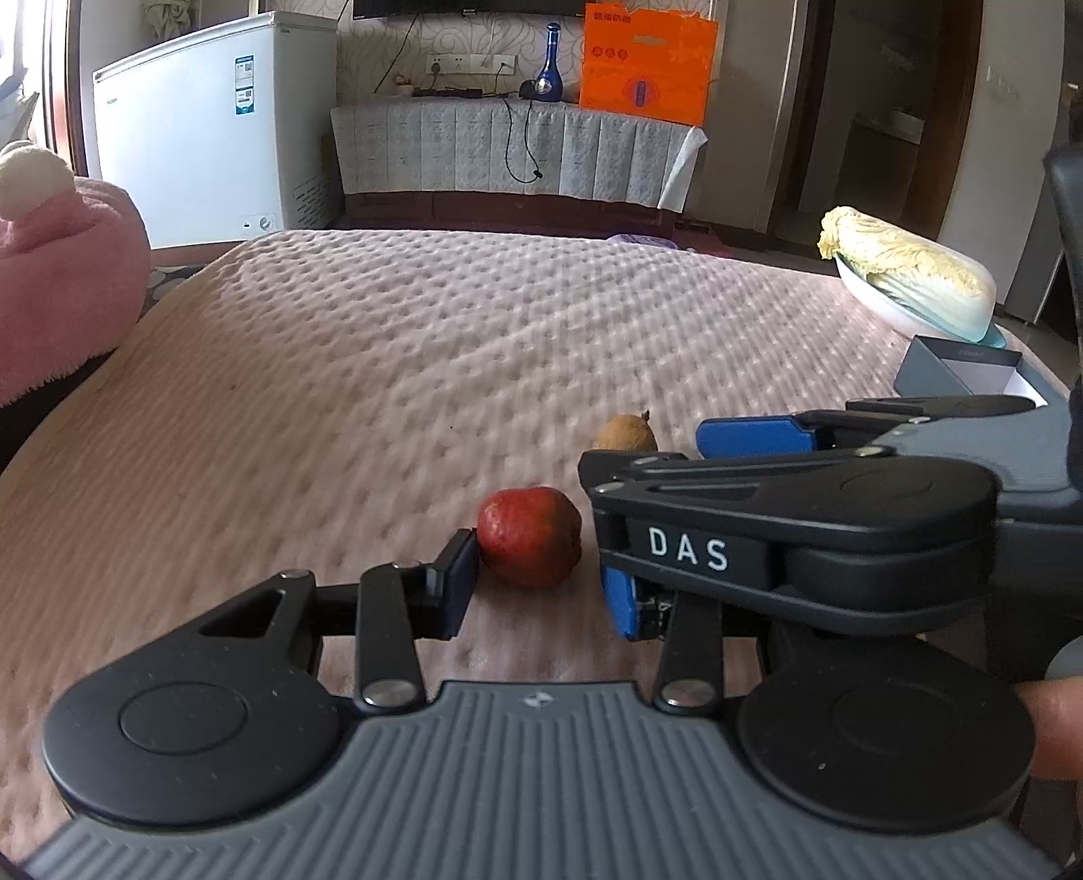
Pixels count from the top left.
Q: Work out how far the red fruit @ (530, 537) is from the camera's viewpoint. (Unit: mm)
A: ~142 millimetres
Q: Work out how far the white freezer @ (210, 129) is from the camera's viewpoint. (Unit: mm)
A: ~1144 millimetres
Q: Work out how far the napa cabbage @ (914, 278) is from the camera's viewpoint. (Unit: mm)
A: ~357 millimetres
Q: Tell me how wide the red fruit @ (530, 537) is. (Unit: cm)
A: ~3.1 centimetres
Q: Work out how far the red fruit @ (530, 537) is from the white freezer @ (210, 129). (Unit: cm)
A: ~174.1 centimetres
